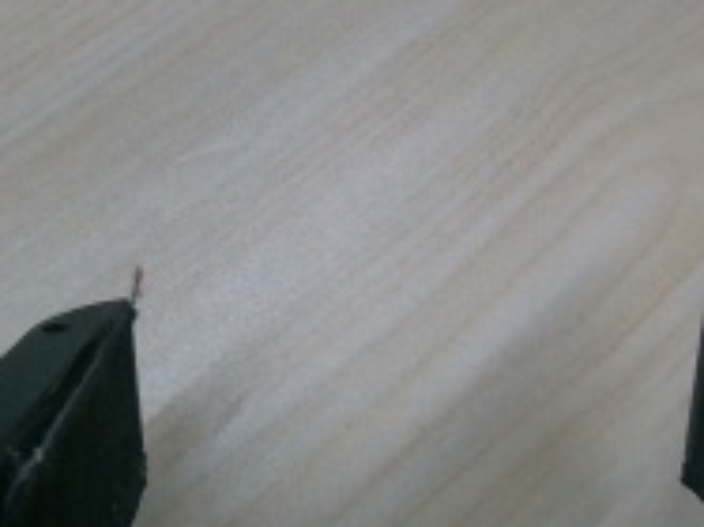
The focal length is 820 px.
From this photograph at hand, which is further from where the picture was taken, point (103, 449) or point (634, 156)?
point (634, 156)

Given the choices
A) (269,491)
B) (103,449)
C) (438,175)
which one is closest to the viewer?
(103,449)

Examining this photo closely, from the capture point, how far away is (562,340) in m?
0.12

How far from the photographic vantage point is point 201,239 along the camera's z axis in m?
0.13

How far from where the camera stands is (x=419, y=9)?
14.8 cm

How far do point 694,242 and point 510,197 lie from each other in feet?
0.10

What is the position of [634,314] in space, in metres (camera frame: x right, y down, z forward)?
(0.044, 0.008, 0.126)

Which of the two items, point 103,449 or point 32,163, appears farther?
point 32,163

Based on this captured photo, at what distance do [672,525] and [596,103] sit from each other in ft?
0.23

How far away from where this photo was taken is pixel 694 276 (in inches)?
5.11

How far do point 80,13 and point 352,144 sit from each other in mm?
53

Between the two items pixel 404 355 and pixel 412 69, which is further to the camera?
pixel 412 69

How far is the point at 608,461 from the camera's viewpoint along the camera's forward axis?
0.12 m

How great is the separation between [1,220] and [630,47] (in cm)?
11.1

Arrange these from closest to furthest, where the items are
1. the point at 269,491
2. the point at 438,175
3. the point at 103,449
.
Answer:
the point at 103,449
the point at 269,491
the point at 438,175

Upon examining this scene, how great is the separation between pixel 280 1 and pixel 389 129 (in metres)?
0.03

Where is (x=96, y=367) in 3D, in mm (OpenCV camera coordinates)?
(-24, 10, 75)

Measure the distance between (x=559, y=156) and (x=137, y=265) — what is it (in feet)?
0.23

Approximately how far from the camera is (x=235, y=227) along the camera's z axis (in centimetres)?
12.7

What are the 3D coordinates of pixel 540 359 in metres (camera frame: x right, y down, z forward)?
(0.028, 0.014, 0.122)

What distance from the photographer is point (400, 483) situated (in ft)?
0.37

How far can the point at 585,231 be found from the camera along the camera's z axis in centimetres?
13.2

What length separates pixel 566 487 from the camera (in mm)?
115
